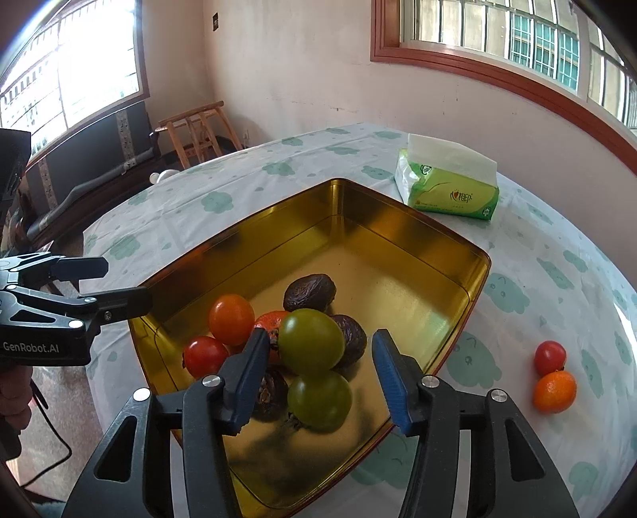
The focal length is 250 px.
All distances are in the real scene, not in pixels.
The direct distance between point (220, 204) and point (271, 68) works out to 56.6 inches.
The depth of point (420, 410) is 2.5 inches.
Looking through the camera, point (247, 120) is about 65.8 inches away.
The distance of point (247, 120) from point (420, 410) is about 84.3 inches.
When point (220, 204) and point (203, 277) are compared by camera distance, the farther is point (220, 204).
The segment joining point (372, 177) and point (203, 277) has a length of 11.3 inches.
